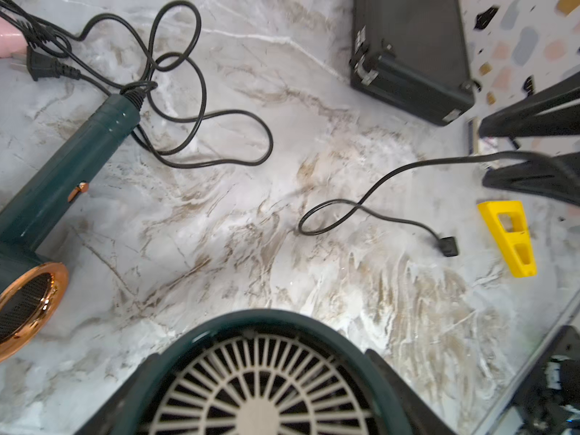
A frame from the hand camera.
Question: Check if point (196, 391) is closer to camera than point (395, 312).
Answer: Yes.

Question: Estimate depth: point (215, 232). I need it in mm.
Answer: About 274mm from the camera.

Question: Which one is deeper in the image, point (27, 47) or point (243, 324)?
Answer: It would be point (27, 47).

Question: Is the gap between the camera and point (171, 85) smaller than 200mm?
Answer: No.

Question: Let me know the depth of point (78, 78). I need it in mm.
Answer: 259mm.

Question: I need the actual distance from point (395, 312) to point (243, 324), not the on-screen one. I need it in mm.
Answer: ~323mm

